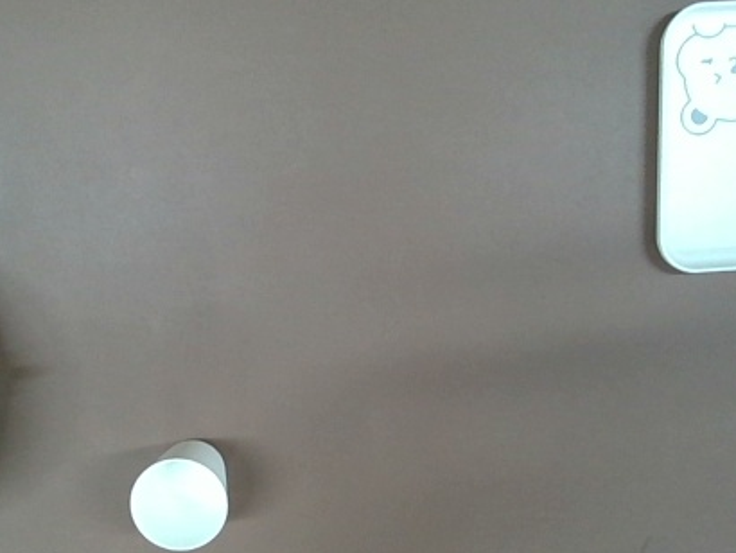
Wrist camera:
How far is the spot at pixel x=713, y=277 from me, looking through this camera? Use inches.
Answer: around 25.3 inches
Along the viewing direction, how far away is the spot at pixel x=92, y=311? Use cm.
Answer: around 58.8 centimetres
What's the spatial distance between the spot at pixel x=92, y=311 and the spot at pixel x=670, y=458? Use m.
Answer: around 0.539 metres
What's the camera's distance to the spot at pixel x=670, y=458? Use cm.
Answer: around 65.1 centimetres
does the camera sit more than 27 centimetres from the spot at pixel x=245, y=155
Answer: yes
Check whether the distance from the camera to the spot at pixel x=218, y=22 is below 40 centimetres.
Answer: no
